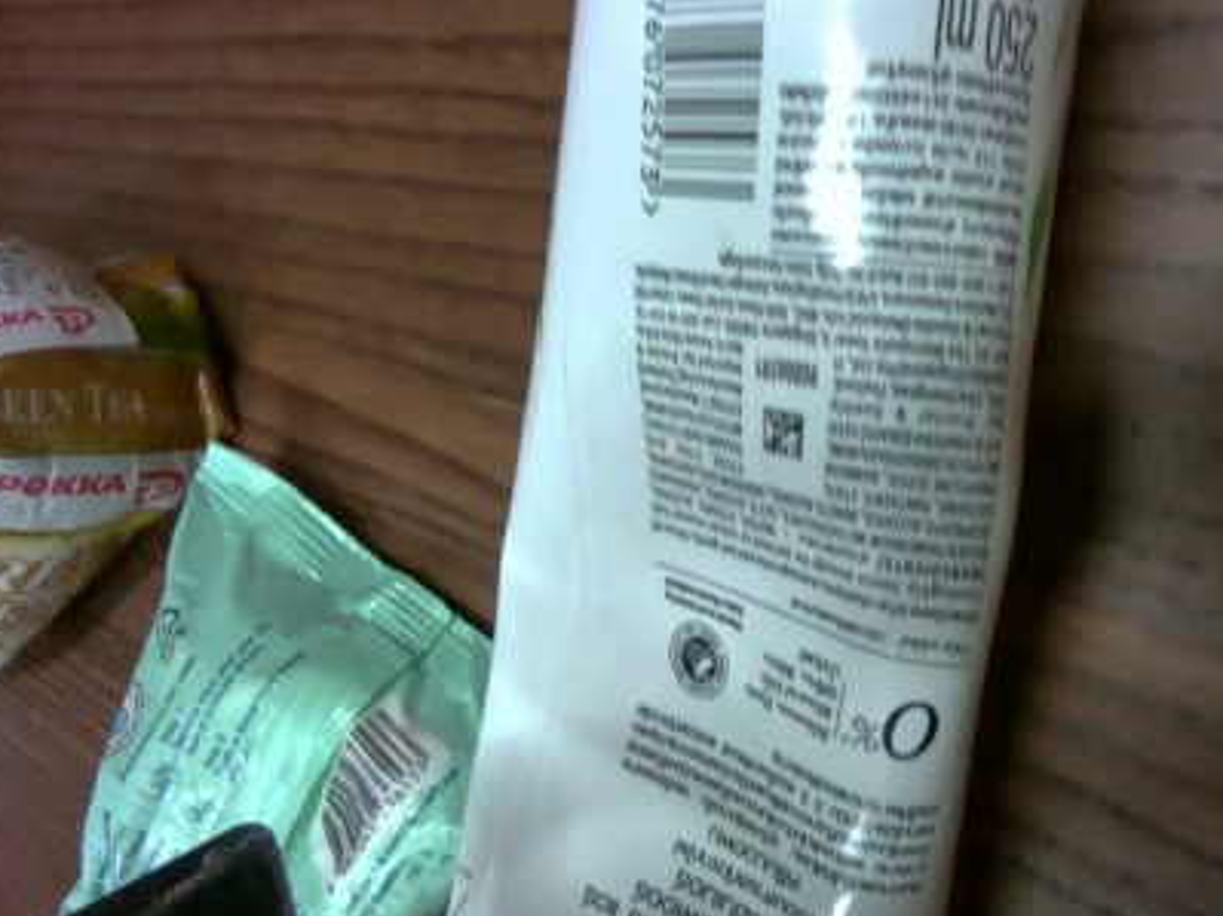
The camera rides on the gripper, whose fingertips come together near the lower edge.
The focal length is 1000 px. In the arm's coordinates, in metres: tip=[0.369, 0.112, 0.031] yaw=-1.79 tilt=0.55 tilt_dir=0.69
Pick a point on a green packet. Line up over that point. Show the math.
Green packet: at (304, 703)
Going straight down, the gripper lands at: (780, 857)
Gap right in the image: about -0.088 m
Gap up in the image: about -0.001 m
Image right, in the arm's axes = (cos(yaw), sin(yaw)) = (cos(-1.79), sin(-1.79)) = (-0.217, -0.976)
Image up, in the arm's axes = (-sin(yaw), cos(yaw)) = (0.976, -0.217)
Move = gap right * image right + gap up * image up = -0.088 * (-0.217, -0.976) + (-0.001) * (0.976, -0.217) = (0.018, 0.086) m
Goal = tip + move = (0.369, 0.112) + (0.018, 0.086) = (0.387, 0.198) m
Distance to move = sqrt(0.018^2 + 0.086^2) = 0.088 m
Lined up to begin with (within 0.02 m)? 0.088 >= 0.02, so no
